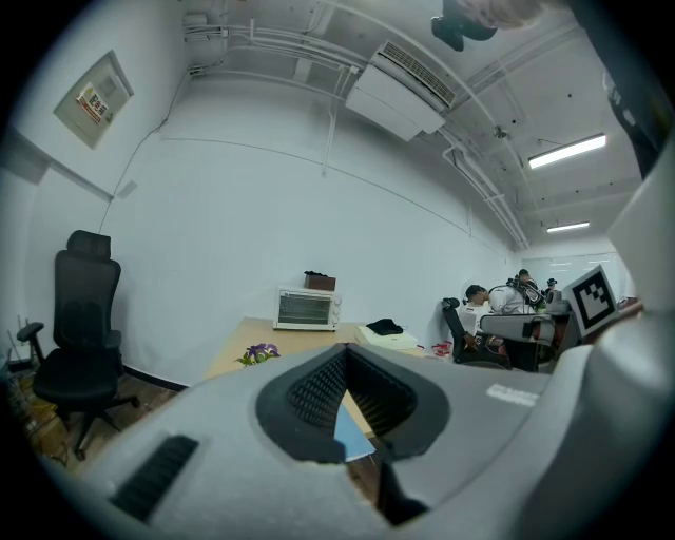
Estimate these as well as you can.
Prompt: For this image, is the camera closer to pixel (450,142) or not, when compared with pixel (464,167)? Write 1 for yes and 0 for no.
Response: 1

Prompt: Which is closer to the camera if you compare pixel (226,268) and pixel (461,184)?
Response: Pixel (226,268) is in front.

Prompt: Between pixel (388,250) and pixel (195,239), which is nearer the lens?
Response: Pixel (195,239), by the look of it.

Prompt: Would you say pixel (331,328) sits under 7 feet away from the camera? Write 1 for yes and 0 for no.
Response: 1

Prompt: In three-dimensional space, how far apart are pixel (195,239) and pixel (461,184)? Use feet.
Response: My estimate is 12.2 feet.

